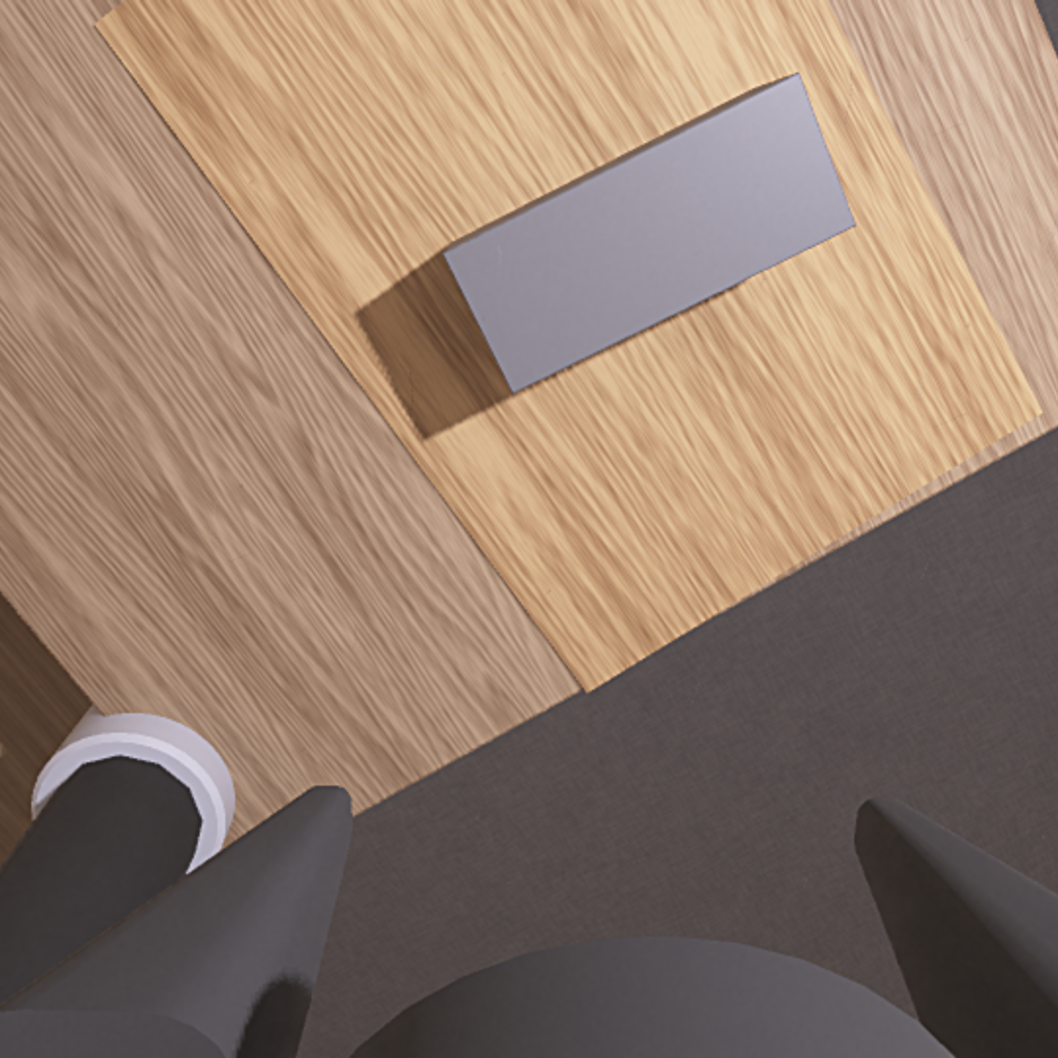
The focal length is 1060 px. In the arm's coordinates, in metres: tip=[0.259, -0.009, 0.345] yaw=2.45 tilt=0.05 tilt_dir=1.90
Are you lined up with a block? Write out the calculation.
Block: at (651, 232)
Where the gripper would land: (533, 379)
Offset right in the image ≈ 0.038 m
Offset up in the image ≈ 0.065 m
Image right, in the arm's axes = (cos(yaw), sin(yaw)) = (cos(2.45), sin(2.45)) = (-0.770, 0.638)
Image up, in the arm's axes = (-sin(yaw), cos(yaw)) = (-0.638, -0.770)
Move = offset right × image right + offset up × image up = 0.038 × (-0.770, 0.638) + 0.065 × (-0.638, -0.770) = (-0.071, -0.026) m
Goal = tip + move = (0.259, -0.009) + (-0.071, -0.026) = (0.188, -0.035) m
Distance to move = √((-0.071)² + (-0.026)²) = 0.076 m
Lined up (within 0.02 m)? 0.076 ≥ 0.02, so no
